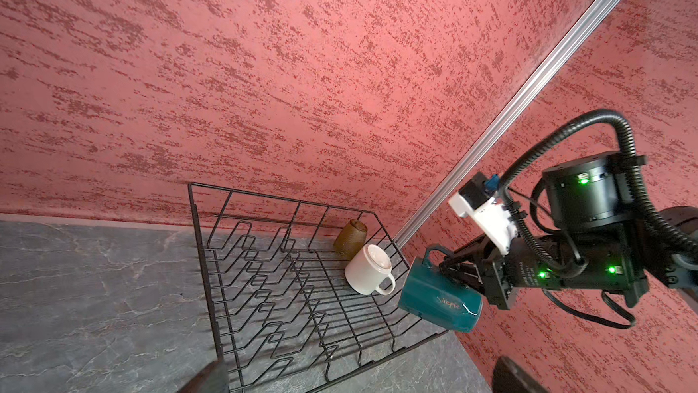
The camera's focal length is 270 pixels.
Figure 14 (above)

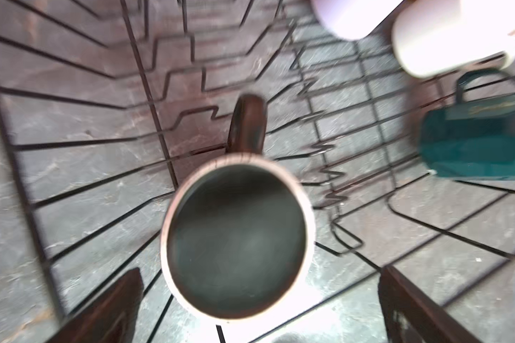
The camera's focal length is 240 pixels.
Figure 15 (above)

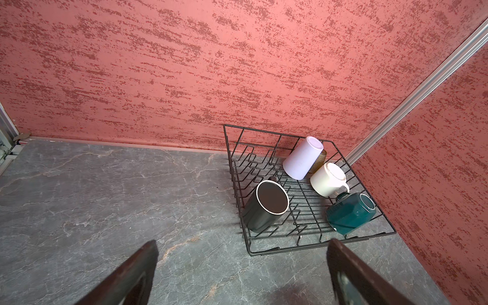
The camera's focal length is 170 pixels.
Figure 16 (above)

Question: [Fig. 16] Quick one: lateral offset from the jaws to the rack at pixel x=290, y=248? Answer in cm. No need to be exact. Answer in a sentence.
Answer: The side-to-side move that centers the gripper on the rack at pixel x=290, y=248 is 13 centimeters right.

